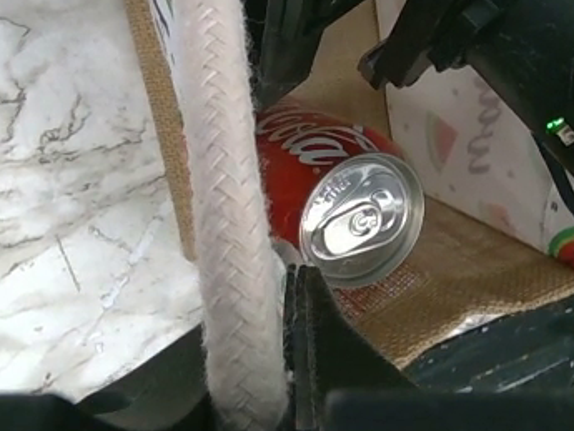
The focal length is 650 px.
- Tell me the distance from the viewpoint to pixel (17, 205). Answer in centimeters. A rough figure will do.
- Approx. 30 cm.
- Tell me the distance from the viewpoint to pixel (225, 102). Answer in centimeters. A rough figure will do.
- Approx. 7 cm.
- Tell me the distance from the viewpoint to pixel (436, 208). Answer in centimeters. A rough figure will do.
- Approx. 33 cm.
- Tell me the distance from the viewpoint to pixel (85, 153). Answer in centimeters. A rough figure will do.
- Approx. 31 cm.
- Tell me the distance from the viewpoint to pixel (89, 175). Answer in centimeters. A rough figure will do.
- Approx. 31 cm.
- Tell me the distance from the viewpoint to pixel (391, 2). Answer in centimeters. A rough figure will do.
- Approx. 33 cm.
